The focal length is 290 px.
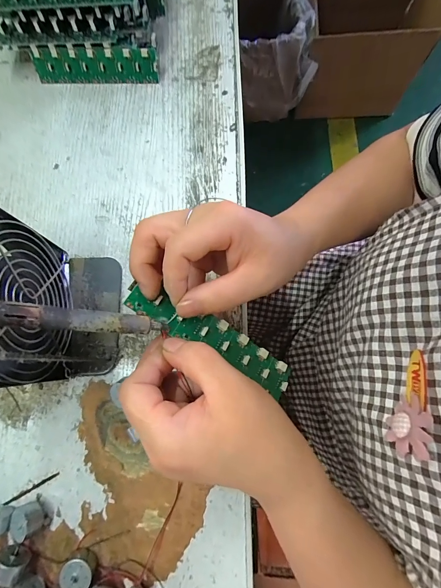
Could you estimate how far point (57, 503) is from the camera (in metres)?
0.239

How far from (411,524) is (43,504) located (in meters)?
0.270

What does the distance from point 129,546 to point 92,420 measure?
101mm

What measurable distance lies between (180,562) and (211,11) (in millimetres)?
565

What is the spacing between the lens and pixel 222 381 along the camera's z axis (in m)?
0.162

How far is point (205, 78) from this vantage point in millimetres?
330

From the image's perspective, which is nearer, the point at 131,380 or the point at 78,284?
the point at 131,380

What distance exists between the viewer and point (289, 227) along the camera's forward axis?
0.688ft

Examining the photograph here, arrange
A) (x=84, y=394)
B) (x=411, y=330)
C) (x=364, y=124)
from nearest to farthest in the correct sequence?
(x=411, y=330) → (x=84, y=394) → (x=364, y=124)

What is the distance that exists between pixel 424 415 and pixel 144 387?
15.9 cm

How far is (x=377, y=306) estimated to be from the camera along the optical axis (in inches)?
8.56

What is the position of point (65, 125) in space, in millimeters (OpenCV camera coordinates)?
(-170, -185, 319)

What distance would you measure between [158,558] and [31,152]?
40.1 cm

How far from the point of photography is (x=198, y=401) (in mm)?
165

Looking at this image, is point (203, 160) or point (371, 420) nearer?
point (371, 420)

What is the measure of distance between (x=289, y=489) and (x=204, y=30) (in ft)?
1.517

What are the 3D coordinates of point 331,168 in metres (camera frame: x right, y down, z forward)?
(0.434, -0.488, 1.129)

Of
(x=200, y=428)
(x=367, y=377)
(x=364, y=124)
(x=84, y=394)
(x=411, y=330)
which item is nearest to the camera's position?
(x=200, y=428)

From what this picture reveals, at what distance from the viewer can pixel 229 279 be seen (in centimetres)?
18.3

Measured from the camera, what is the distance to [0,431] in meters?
0.253

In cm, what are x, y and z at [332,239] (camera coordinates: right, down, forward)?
(9.8, -4.7, 25.2)

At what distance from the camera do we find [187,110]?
31.9cm

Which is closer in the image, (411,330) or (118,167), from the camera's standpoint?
(411,330)
